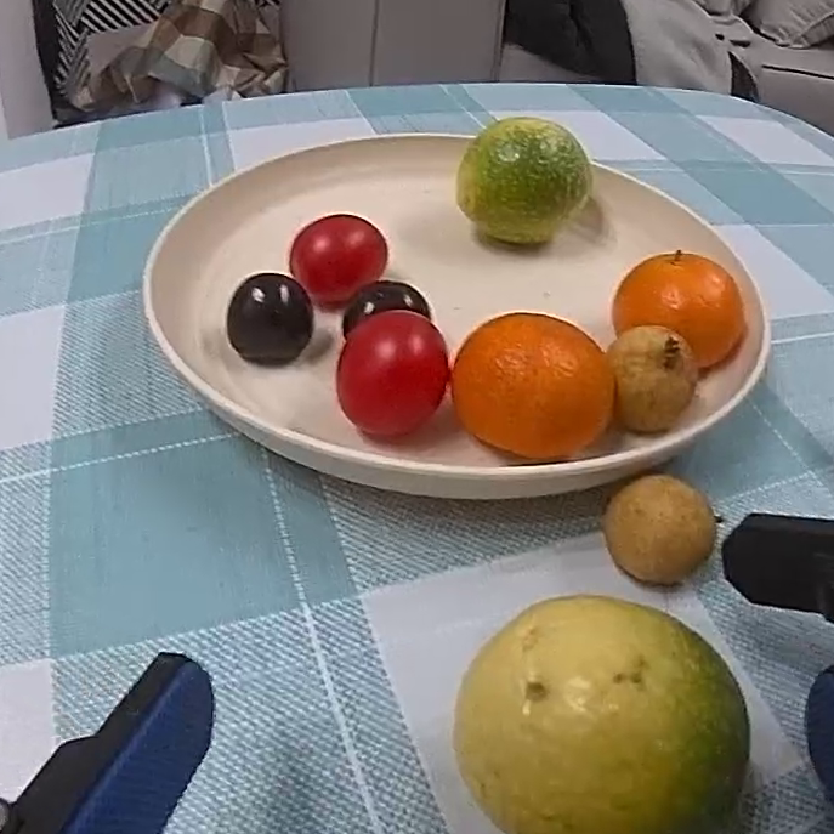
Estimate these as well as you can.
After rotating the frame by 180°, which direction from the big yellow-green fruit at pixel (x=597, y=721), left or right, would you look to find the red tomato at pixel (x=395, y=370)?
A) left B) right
B
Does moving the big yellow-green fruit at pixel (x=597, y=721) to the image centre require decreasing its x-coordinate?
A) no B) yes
B
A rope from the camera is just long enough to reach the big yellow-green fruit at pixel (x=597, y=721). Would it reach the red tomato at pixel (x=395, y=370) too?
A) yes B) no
B
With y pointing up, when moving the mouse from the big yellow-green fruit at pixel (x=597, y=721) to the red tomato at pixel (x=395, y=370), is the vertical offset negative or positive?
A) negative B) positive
B
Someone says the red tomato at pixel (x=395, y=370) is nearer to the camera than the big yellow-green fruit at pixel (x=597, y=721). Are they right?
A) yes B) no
B
